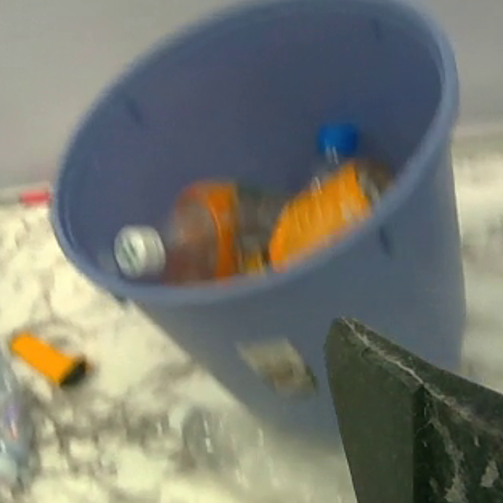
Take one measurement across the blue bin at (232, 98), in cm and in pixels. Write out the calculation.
Actual span ≈ 29.2 cm
Edge pixels: (249, 2), (264, 418)
Apparent span = √((264 - 249)² + (418 - 2)²) = 416 px
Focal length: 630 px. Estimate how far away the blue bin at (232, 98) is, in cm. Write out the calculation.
Depth = focal length × actual span / apparent span = 630 × 29.2 / 416 = 44.2 cm
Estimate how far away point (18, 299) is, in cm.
79.4
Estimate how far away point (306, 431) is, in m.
0.476
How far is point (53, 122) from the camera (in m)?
0.819
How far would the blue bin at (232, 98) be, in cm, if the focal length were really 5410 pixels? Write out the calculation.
Depth = focal length × actual span / apparent span = 5410 × 29.2 / 416 = 379.7 cm
